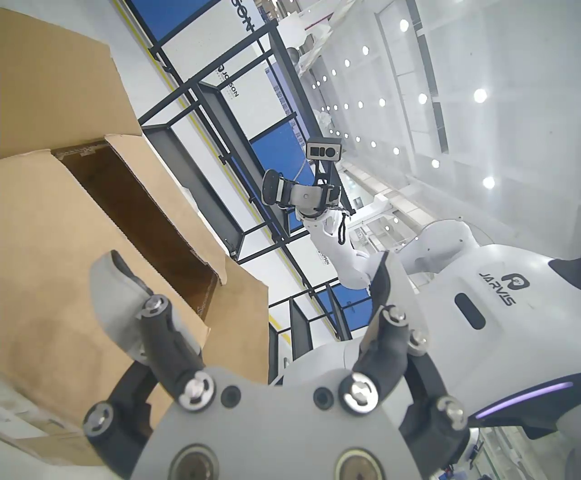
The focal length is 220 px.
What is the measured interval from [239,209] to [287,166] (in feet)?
2.92

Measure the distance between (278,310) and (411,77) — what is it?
203.52 inches

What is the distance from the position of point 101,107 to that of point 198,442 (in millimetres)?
329

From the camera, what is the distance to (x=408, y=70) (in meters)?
4.11

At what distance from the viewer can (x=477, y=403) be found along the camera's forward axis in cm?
29.7

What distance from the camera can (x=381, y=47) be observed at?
4285 millimetres

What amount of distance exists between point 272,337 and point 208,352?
5.937ft

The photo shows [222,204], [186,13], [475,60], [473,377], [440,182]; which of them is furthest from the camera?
[440,182]

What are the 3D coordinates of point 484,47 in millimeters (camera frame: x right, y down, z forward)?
(3061, -2918, 2801)

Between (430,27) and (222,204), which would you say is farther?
(430,27)

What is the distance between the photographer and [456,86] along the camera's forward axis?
3.52 meters

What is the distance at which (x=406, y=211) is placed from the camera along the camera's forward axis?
4.93 meters

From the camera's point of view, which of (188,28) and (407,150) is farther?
(407,150)

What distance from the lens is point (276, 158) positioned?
115.87 inches

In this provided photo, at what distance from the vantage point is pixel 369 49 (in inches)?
181.57

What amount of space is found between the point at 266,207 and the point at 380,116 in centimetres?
594.2

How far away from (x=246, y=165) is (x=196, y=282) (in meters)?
0.73

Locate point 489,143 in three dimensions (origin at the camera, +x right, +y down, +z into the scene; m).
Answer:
(3.610, -1.702, 3.430)

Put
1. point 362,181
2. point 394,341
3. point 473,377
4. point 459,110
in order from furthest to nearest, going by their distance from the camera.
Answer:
1. point 362,181
2. point 459,110
3. point 473,377
4. point 394,341

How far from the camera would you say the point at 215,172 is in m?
2.75

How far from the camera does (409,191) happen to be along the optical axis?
5277 mm

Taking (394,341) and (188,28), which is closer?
(394,341)

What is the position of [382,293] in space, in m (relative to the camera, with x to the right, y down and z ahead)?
(0.050, 0.023, 0.102)
